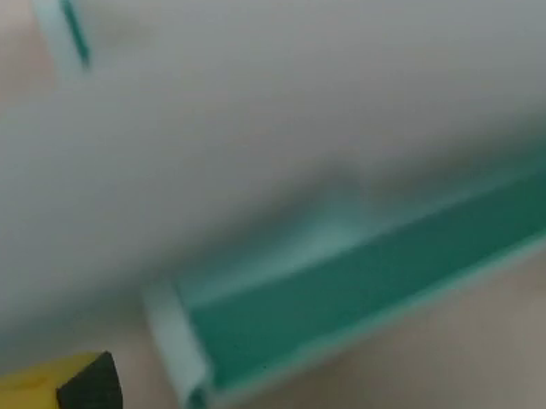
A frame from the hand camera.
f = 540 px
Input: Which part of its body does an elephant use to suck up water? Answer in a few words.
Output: Its trunk
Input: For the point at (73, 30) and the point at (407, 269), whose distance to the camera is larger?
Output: the point at (73, 30)
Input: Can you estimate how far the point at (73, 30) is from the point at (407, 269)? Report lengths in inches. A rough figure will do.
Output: about 5 in
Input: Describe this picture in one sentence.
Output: A blurry close-up shows a large pale grey shape with a green, light-edged strip running diagonally below it, over a beige-brown surface.
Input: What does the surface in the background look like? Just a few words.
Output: A plain, blurry beige-brown surface
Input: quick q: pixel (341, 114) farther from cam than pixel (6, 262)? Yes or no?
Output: yes
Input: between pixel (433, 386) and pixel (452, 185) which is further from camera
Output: pixel (452, 185)
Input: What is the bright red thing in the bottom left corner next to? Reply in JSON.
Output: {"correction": "The bright thing in the bottom left corner is yellow, not red.", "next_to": "a black piece"}
